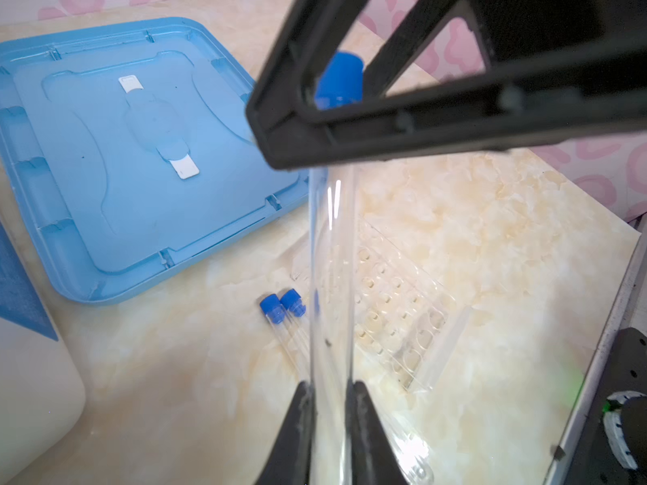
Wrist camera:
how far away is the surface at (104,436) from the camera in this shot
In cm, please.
Around 17.6cm
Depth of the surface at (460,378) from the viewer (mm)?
Around 225mm
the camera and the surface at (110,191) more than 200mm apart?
Yes
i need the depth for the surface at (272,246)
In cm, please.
Around 25.6cm
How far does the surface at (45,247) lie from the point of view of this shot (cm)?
Around 21.5cm
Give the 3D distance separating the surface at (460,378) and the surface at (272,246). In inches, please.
Around 7.7in
